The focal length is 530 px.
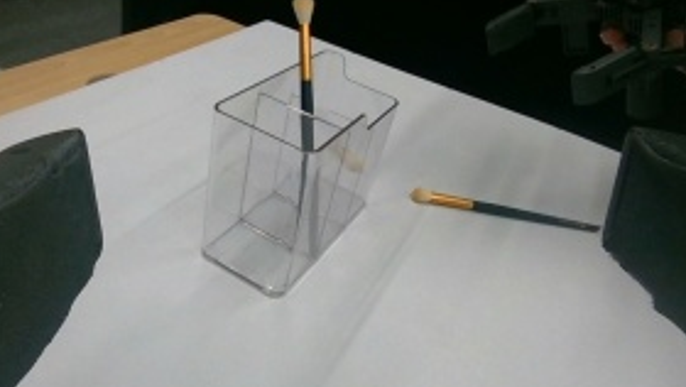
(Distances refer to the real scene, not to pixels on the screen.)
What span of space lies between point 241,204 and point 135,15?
1415 mm

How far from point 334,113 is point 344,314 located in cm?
14.3

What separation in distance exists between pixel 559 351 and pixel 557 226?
13.7 cm

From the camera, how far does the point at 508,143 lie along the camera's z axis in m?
0.544

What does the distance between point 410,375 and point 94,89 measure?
357 mm

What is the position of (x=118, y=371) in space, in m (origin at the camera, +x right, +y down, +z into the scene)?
(-0.107, 0.084, 0.251)

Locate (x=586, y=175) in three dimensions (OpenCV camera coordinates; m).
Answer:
(0.233, -0.018, 0.522)

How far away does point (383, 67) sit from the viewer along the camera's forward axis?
640 millimetres

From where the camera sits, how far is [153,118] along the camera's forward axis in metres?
0.436

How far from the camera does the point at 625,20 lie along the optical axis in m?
0.359

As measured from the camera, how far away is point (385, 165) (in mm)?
459

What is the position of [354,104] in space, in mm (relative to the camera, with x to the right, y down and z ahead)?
(7, -63, 370)

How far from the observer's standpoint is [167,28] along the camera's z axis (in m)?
0.644

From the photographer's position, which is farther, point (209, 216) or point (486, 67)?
point (486, 67)

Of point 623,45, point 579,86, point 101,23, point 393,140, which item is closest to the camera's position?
point 579,86

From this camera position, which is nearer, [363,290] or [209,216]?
[209,216]

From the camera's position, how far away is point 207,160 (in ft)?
1.325

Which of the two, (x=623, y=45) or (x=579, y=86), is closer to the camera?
(x=579, y=86)

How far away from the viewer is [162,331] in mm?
274

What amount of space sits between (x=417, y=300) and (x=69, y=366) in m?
0.196

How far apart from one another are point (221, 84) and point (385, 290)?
28.4 cm

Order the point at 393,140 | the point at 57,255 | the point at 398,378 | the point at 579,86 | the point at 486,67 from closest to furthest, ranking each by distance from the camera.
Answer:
1. the point at 57,255
2. the point at 398,378
3. the point at 579,86
4. the point at 393,140
5. the point at 486,67

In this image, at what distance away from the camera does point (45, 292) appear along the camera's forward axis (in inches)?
2.73
